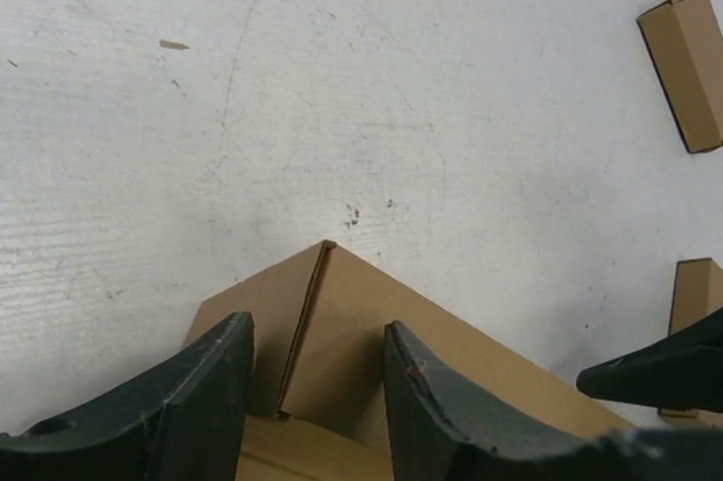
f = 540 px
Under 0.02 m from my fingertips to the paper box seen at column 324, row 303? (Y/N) Y
